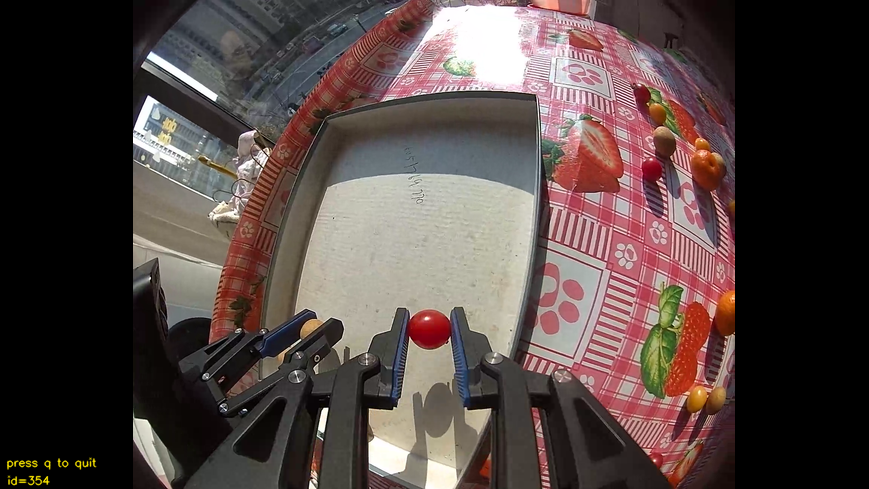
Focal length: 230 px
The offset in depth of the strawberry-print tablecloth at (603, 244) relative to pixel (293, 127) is -70 mm.
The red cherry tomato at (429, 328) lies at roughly 109 mm from the camera.
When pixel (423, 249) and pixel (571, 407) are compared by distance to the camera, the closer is pixel (571, 407).
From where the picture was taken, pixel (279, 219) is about 217 mm away.
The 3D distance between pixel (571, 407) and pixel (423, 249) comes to 136 mm.
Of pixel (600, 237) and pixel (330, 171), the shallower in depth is pixel (600, 237).
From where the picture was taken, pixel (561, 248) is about 137 mm away.
